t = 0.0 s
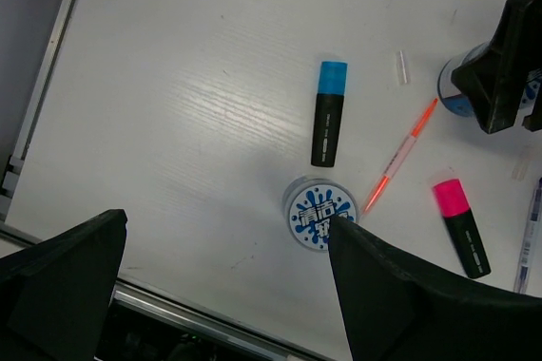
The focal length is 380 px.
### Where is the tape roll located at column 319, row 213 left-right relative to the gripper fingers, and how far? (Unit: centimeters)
About 7.4 centimeters to the right, I think.

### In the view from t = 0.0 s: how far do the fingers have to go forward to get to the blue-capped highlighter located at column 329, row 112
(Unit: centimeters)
20.6 centimeters in the pointing direction.

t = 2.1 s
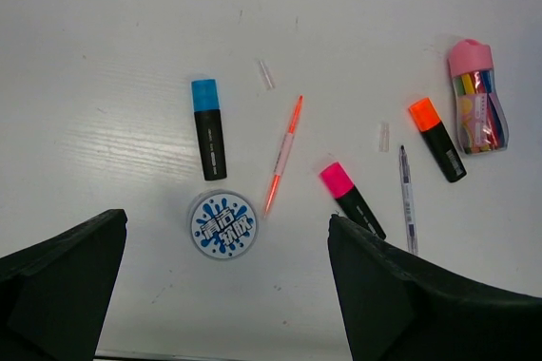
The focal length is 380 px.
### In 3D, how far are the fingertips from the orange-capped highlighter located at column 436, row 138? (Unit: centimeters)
It measures 37.1 centimeters.

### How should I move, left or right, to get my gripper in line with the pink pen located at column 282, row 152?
That's right.

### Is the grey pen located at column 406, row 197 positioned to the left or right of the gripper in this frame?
That's right.

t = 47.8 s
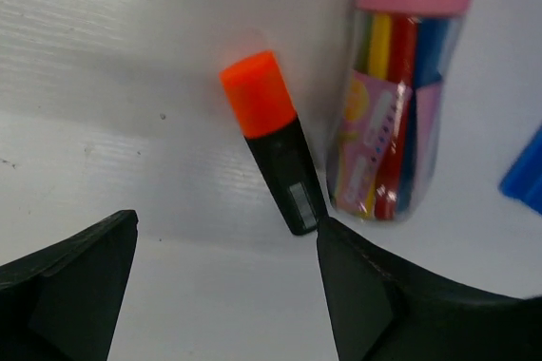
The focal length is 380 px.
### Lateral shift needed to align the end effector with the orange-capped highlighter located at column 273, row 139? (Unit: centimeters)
Just about 2.2 centimeters to the right.

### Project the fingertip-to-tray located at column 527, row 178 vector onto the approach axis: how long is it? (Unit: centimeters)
Roughly 6.3 centimeters ahead of the tips.

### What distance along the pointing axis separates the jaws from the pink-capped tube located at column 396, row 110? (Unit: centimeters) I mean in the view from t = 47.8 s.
3.7 centimeters in the pointing direction.

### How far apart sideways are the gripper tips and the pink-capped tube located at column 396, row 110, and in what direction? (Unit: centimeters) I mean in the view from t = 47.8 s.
Approximately 7.0 centimeters to the right.

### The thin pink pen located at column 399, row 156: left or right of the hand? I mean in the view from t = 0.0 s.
The thin pink pen located at column 399, row 156? right.

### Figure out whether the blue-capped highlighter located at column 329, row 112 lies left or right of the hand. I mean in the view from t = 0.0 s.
Looks like right.

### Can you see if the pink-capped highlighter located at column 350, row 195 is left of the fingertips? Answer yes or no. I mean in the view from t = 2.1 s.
No.

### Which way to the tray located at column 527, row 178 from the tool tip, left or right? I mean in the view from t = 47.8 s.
Right, I think.

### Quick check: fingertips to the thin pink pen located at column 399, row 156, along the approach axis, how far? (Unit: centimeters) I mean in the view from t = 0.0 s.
The thin pink pen located at column 399, row 156: 18.2 centimeters.

